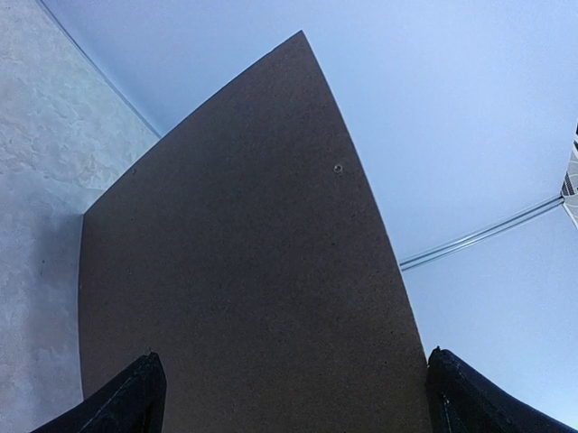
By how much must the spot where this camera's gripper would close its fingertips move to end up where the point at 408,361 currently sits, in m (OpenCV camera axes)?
(0.039, -0.002, 0.001)

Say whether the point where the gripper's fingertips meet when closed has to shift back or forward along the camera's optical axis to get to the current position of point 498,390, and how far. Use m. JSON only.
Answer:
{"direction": "back", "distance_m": 0.033}

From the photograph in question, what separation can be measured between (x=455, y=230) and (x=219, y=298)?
0.93 m

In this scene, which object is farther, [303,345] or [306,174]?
[306,174]

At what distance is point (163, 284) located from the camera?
184 millimetres

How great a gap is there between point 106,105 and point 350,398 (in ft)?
1.57

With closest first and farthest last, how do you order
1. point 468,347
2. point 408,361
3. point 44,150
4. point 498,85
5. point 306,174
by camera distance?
point 408,361, point 306,174, point 44,150, point 498,85, point 468,347

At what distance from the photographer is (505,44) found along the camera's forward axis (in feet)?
1.40

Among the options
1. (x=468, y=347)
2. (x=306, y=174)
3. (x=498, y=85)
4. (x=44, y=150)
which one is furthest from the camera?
(x=468, y=347)

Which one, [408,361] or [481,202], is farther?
[481,202]

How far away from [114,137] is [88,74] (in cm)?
10.9

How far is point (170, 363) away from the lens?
16.3 cm

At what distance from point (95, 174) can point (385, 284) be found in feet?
1.23

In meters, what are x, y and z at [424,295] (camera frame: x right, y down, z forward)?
(0.425, 0.248, 0.931)

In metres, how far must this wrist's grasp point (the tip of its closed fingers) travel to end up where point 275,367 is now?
0.03

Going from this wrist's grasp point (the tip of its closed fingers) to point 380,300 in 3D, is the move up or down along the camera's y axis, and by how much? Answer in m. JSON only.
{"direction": "up", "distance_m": 0.021}

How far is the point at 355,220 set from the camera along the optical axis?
123 millimetres

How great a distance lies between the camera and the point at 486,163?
26.66 inches

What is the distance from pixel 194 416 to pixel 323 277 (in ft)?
0.34

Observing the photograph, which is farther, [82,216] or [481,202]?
[481,202]

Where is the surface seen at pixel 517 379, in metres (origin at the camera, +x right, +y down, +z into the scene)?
(0.631, 0.451, 0.648)

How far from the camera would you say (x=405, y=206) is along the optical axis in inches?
30.46

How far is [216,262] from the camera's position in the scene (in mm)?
161

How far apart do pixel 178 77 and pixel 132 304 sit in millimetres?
379

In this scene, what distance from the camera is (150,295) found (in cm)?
19.1

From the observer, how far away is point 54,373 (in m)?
0.21

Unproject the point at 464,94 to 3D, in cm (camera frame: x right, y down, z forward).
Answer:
(33.5, -23.6, 51.9)
